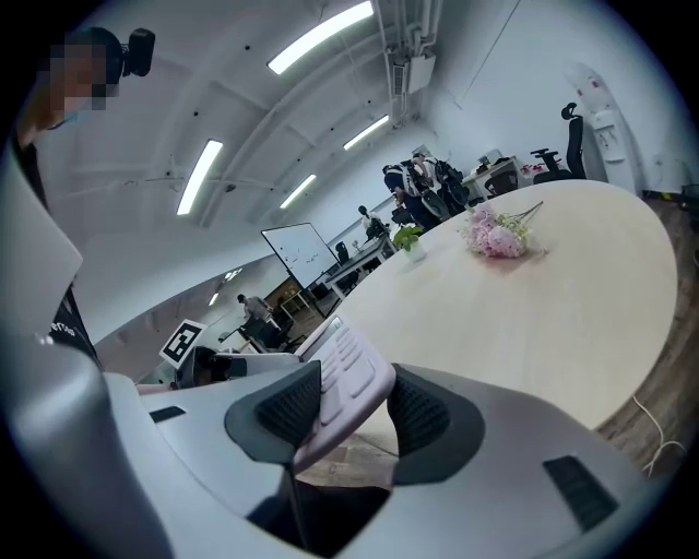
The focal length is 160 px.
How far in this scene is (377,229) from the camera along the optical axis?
10.645 feet

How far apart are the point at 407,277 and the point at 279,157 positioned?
426.8 cm

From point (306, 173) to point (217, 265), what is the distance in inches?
135.92

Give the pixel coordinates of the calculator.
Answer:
(347,371)

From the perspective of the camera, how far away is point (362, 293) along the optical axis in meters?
0.727

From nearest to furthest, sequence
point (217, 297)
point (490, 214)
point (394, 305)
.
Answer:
point (490, 214), point (394, 305), point (217, 297)

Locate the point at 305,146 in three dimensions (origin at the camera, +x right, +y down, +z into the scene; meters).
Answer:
(-1.133, -3.249, 3.238)

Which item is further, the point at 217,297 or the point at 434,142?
the point at 217,297

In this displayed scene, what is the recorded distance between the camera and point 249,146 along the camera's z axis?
2.218 m

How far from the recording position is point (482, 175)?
84.73 inches

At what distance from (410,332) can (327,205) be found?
544.7 cm

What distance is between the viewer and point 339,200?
4.901 meters

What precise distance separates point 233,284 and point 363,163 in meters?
6.688

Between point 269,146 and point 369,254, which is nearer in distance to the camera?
point 369,254

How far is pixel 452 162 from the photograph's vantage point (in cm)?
388.2

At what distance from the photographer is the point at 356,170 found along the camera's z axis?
453.0cm

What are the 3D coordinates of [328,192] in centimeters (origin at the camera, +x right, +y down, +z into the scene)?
(-77.7, -286.1, 488.0)

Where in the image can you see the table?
(524, 306)

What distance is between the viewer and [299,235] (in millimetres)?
2494
